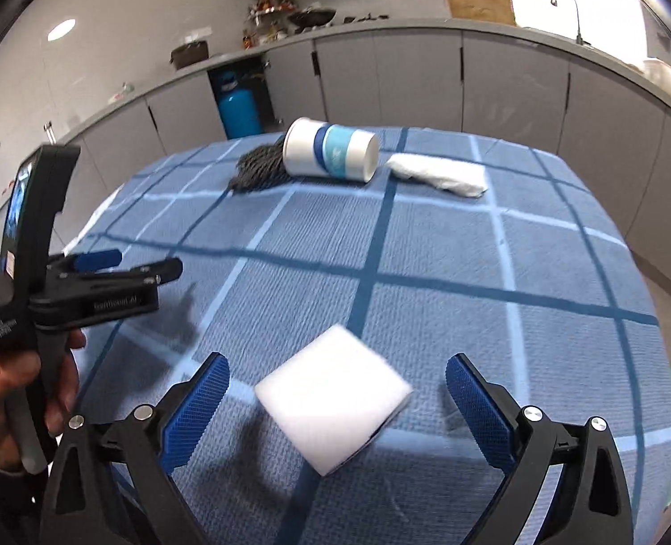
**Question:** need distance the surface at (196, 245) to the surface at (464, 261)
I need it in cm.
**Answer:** Roughly 25.4 centimeters

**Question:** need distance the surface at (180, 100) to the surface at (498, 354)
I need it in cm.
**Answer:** Roughly 175.0 centimeters

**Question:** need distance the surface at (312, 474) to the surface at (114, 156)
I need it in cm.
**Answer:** Roughly 164.9 centimeters

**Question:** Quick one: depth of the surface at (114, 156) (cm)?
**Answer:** Roughly 101.5 centimeters

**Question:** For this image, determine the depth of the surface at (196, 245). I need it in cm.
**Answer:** Roughly 26.1 centimeters

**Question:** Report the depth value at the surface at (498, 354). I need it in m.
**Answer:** Roughly 0.140 meters

